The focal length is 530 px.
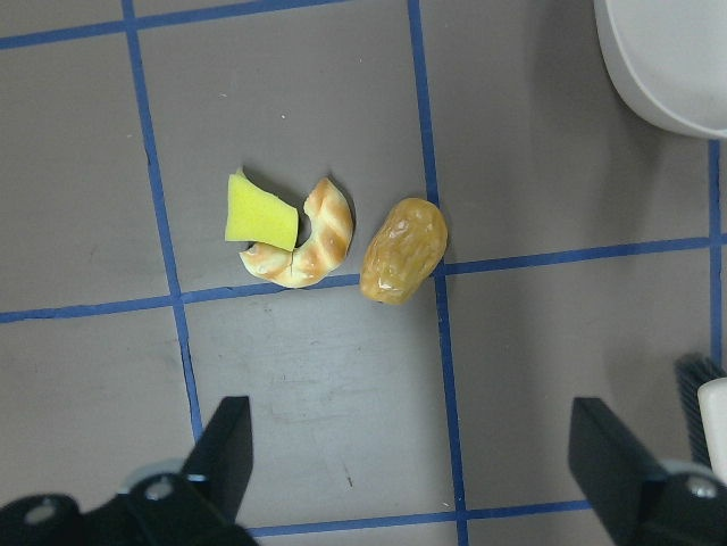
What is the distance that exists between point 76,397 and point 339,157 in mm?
331

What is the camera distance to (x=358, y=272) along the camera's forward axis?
47.1 cm

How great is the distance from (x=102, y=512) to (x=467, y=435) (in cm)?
42.7

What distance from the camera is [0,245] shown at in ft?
1.57

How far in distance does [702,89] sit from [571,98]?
4.30 inches

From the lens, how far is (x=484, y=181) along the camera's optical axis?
0.46 meters

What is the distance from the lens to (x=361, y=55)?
0.45 metres

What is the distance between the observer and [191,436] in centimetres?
49.2

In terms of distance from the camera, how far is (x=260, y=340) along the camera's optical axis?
18.90 inches

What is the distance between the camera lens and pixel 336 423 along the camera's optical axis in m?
0.48

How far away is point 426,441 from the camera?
19.01 inches

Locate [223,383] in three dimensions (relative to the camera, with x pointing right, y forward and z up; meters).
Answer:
(-0.134, 0.485, -0.103)

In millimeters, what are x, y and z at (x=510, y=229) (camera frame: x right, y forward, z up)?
(125, 461, 37)

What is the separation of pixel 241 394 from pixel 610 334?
1.106 ft

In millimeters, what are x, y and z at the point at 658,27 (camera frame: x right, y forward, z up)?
(243, 438, 204)

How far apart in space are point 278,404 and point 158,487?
1.331 feet

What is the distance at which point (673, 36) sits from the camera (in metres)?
0.44

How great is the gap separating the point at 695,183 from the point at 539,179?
0.13 metres
